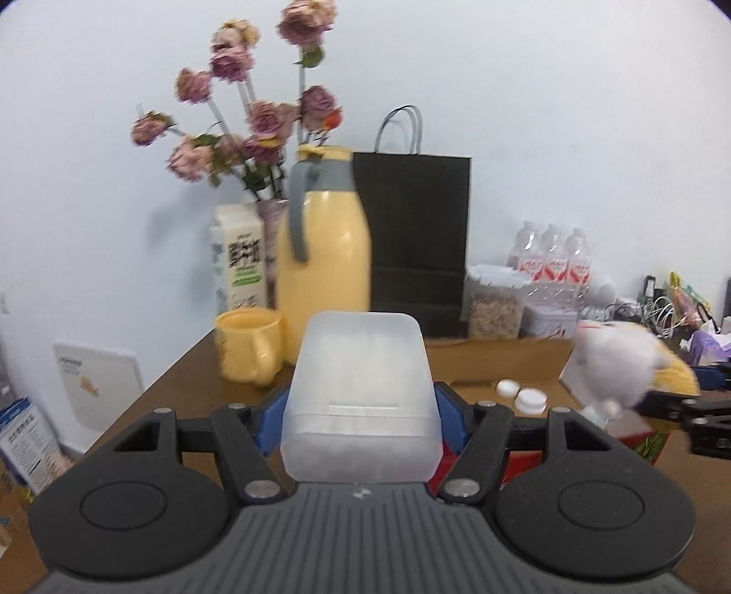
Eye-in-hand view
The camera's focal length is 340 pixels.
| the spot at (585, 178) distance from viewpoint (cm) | 61 |
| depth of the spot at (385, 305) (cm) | 61 |
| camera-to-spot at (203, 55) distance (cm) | 57 |
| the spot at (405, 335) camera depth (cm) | 15 |
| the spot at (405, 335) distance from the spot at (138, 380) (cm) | 96 |
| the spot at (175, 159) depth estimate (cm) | 42 |
